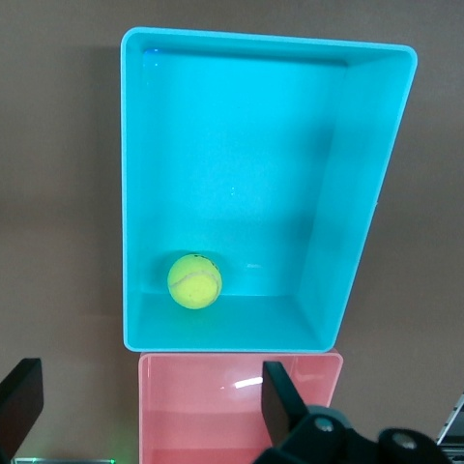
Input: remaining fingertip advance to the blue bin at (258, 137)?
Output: Approx. 27.2cm
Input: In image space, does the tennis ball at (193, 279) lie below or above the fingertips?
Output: Above
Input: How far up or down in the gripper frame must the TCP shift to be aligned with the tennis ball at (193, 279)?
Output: 2.3cm down
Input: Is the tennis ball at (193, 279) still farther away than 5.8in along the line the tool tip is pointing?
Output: Yes
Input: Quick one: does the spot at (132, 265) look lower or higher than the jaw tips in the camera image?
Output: Higher
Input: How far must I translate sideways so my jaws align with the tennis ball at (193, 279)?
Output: 2.9cm to the right
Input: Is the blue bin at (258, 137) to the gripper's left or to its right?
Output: Right
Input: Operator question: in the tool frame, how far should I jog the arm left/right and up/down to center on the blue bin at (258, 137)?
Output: 10.1cm to the right / 13.7cm up
